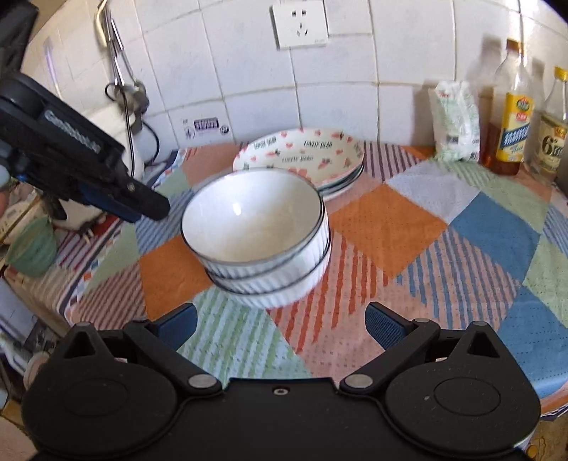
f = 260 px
Along the optical axis, the patchwork cloth @ (391,227) is offset behind point (249,187) by 4.8 centimeters.
Comparing how far point (67,271) and point (491,296) are from the camera, the nearer is point (491,296).
Looking through the camera, point (118,241) is about 38.9 centimeters away.
Of point (294,347) and point (85,238), the one sitting further away is point (85,238).
In this image, the depth of point (266,63) is roughly 40.3 centimeters.
